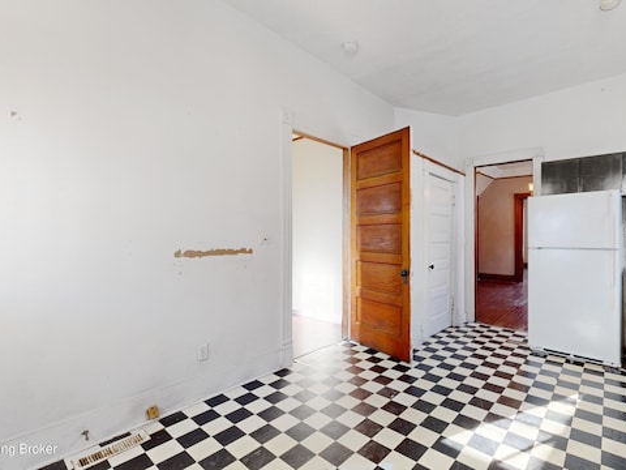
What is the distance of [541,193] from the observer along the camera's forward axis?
11.4ft

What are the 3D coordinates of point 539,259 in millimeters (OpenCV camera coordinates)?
(2322, 247, 3078)

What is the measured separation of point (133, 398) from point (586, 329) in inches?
148

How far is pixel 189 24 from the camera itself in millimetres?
2472

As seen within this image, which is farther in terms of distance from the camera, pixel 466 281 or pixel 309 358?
pixel 466 281

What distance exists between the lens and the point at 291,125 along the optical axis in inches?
121

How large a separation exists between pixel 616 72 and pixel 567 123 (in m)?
0.63

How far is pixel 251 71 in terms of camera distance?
2802mm

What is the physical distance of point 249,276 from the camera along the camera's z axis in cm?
281

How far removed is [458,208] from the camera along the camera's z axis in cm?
434

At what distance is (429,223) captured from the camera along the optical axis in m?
3.78

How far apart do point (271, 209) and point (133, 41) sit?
4.77 feet

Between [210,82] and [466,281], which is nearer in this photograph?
[210,82]

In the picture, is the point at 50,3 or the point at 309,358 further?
the point at 309,358

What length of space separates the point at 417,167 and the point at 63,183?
308 centimetres

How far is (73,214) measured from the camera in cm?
204

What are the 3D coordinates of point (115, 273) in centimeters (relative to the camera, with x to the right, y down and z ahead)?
(-119, 24, 217)

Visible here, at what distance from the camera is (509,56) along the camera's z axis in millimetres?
3001

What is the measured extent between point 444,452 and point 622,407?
1472 mm

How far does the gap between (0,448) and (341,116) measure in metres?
3.48

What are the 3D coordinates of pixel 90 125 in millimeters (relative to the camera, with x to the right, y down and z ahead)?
(-1284, -641, 2095)

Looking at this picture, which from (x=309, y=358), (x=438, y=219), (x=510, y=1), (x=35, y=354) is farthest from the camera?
(x=438, y=219)

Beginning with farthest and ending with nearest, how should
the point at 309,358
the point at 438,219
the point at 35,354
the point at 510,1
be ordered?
the point at 438,219 → the point at 309,358 → the point at 510,1 → the point at 35,354
